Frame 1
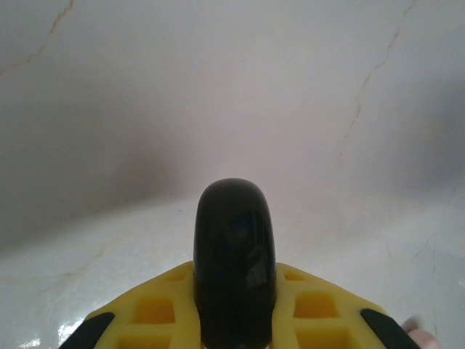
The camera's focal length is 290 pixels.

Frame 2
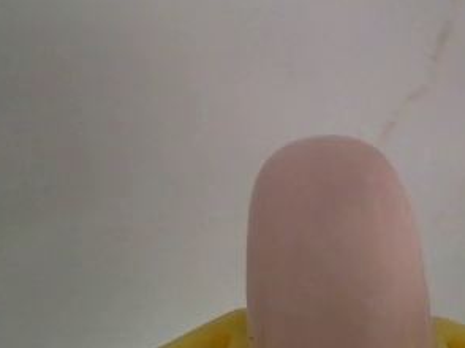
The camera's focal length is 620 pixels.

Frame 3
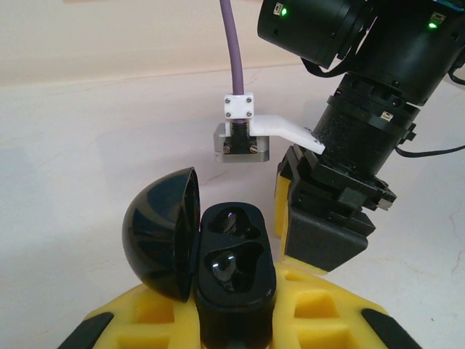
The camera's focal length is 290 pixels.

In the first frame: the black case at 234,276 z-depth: 6.4 cm
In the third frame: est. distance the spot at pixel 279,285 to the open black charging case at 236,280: 1.1 cm
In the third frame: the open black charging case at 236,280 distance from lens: 7.6 cm
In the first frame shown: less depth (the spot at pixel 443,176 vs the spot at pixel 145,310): the spot at pixel 145,310
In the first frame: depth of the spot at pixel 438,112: 23.7 cm
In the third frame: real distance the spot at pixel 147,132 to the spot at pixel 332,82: 40.3 cm
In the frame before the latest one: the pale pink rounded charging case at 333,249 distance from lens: 6.8 cm
